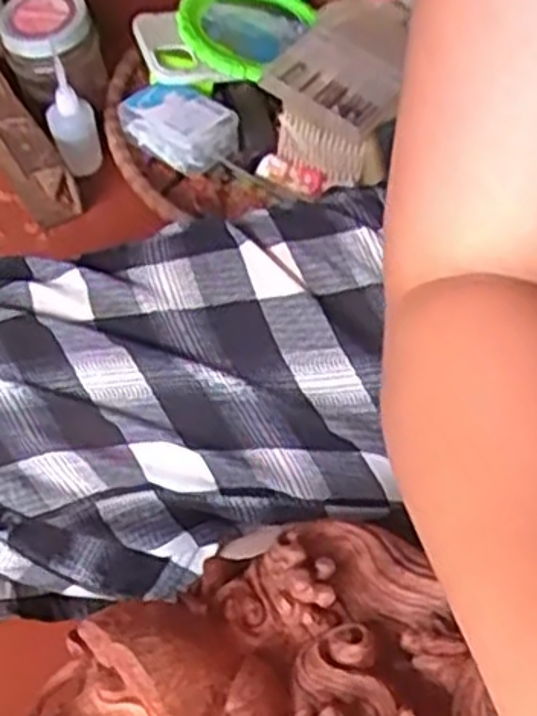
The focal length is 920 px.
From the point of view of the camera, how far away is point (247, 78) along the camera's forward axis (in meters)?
0.768

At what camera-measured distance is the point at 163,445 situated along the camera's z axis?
0.458 meters

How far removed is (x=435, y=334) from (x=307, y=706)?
13.6 centimetres

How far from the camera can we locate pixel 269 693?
30.5 cm

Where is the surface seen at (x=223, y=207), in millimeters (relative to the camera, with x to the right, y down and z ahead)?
(-36, -114, 750)

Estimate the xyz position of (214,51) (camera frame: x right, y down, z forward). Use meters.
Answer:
(-0.043, -0.237, 0.770)

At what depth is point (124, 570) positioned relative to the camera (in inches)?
19.32

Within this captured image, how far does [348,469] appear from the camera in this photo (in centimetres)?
45.4

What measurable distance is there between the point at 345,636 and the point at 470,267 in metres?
0.133

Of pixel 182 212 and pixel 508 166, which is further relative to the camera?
pixel 182 212

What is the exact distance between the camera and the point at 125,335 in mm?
464

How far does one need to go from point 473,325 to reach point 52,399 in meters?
0.262

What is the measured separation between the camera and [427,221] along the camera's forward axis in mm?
280

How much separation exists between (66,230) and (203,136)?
12.9 cm

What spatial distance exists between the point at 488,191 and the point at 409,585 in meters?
0.148

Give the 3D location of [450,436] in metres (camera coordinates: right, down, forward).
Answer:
(0.050, 0.022, 0.251)

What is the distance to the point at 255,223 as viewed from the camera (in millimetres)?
495

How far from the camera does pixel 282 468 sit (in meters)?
0.459

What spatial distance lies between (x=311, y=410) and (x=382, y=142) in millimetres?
315
